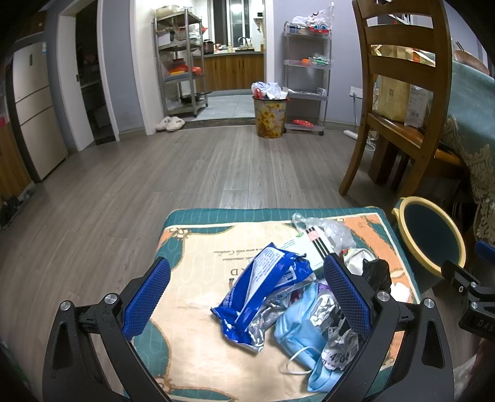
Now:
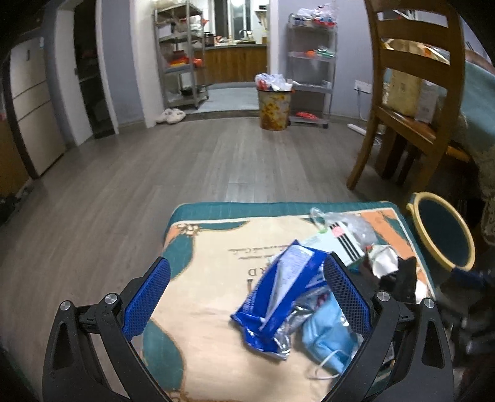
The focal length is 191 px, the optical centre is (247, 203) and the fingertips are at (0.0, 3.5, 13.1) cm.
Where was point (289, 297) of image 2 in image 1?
[259, 293]
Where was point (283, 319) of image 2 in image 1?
[257, 314]
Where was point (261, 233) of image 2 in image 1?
[244, 237]
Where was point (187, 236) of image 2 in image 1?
[178, 238]
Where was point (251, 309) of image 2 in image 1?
[229, 304]
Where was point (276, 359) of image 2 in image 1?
[250, 351]
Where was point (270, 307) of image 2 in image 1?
[245, 303]
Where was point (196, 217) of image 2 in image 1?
[186, 222]
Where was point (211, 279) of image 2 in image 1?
[197, 278]
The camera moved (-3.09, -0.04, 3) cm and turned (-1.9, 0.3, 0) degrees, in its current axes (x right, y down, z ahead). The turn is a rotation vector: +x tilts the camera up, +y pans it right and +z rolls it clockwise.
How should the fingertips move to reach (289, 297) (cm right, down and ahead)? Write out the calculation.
Same point in image 1: (259, 293)
Lens distortion: too large to triangulate
Estimated depth ~ 18.5 cm
Right of the camera ~ 4.5 cm
Down from the camera ~ 10.1 cm
From the fingertips = (right, down, depth) - fingertips = (4.5, 10.1, 18.5) - (0.0, 3.5, 13.1) = (4.5, 6.6, 5.4) cm
Between the fingers? no
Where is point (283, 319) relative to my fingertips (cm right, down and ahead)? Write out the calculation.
Same point in image 1: (257, 314)
Lens distortion: too large to triangulate
Estimated depth ~ 17.6 cm
Right of the camera ~ 3.9 cm
Down from the camera ~ 12.5 cm
From the fingertips = (right, down, depth) - fingertips = (3.9, 12.5, 17.6) - (0.0, 3.5, 13.1) = (3.9, 9.0, 4.5) cm
Between the fingers? no
